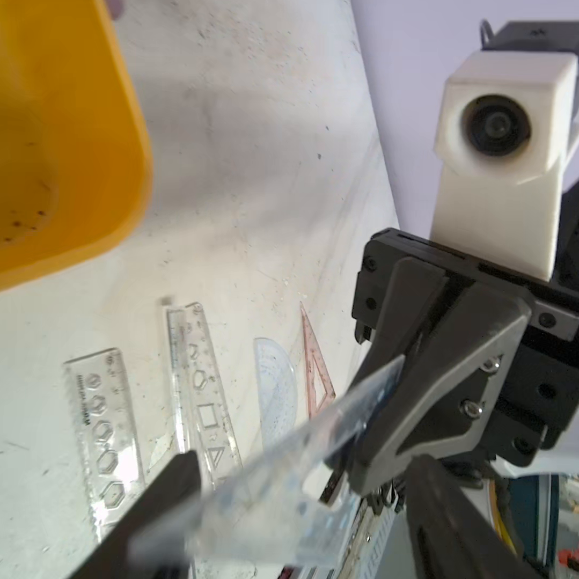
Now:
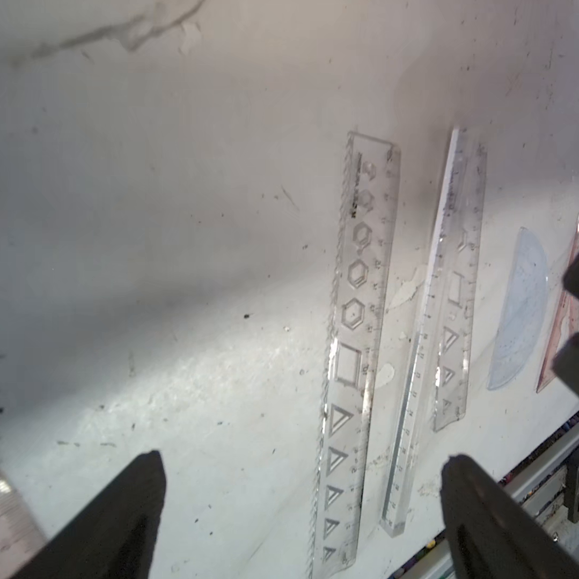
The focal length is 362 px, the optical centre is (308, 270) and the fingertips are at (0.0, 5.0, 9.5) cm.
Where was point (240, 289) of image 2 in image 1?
out of view
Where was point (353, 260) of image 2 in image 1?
[99, 454]
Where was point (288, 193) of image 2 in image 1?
[13, 442]
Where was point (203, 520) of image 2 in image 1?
out of view
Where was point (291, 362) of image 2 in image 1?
[58, 573]
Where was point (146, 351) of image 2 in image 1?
out of view
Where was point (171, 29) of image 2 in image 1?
out of view
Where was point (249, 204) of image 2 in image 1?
out of view
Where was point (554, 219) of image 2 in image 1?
[280, 317]
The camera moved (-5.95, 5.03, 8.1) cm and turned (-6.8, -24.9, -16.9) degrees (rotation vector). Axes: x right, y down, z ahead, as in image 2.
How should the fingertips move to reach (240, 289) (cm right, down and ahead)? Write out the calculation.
Same point in image 1: out of view, so can't triangulate
Depth ≈ 13.9 cm
Right of the camera = (x - centre x) · depth / focal length = (240 - 308) · 13.9 / 362 = -2.6 cm
Down from the camera = (y - centre y) · depth / focal length = (289 - 270) · 13.9 / 362 = 0.7 cm
From the fingertips = (right, down, depth) - fingertips = (-2.6, 0.7, 13.9) - (0.0, 5.0, 9.5) = (-2.6, -4.3, 4.4) cm
Between the fingers? no
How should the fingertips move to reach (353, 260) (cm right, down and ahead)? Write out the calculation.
Same point in image 1: (99, 454)
Lens distortion: small
Without the rotation = (99, 454) rotated by (6.8, 24.9, 16.9) degrees = (249, 346)
Shift in x = 249 - 353 = -104 px
Pixels from centre = 249 - 308 = -59 px
Depth = (focal length · move right - pixels from centre · move ahead) / shift = (362 · (-5.95) - (-59) · 8.1) / (-104) = (-2153.9 - (-477.9)) / (-104) = -1676 / (-104) = 16.1 cm
Right of the camera = (x - centre x) · depth / focal length = (353 - 308) · 16.1 / 362 = 2.0 cm
Down from the camera = (y - centre y) · depth / focal length = (260 - 270) · 16.1 / 362 = -0.4 cm
From the fingertips = (right, down, depth) - fingertips = (2.0, -0.4, 16.1) - (0.0, 5.0, 9.5) = (2.0, -5.4, 6.6) cm
Between the fingers? no
